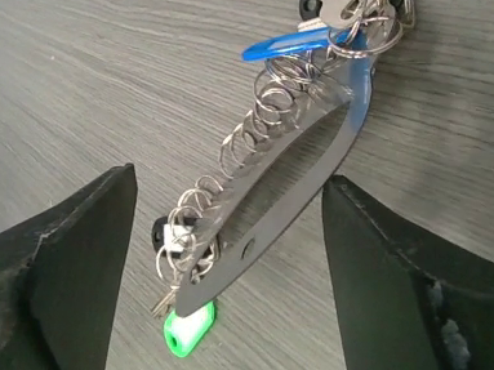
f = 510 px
1. Are my finger tips less than 0.07 meters off from the green tag at [183, 331]? Answer yes or no.
No.
